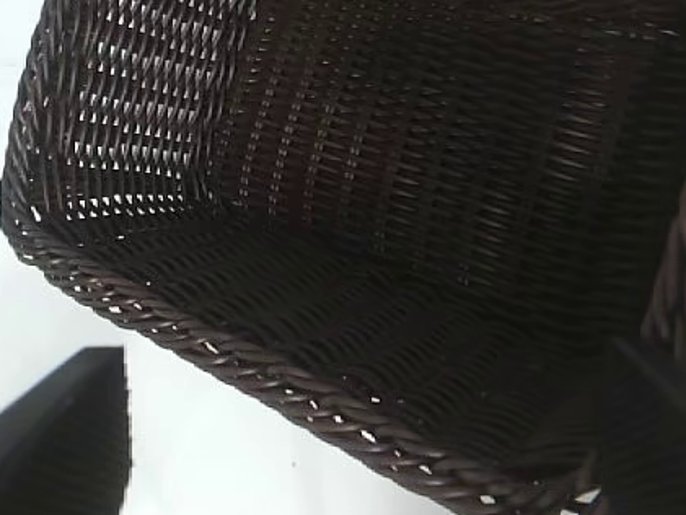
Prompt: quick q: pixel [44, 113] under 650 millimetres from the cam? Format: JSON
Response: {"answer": true}

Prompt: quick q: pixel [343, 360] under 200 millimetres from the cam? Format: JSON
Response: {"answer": false}

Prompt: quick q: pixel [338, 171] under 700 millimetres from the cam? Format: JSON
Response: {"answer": true}

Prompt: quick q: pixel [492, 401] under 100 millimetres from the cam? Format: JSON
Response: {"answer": false}

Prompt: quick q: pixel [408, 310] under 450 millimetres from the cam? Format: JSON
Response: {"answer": true}

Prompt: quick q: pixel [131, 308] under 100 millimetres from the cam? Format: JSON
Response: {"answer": false}

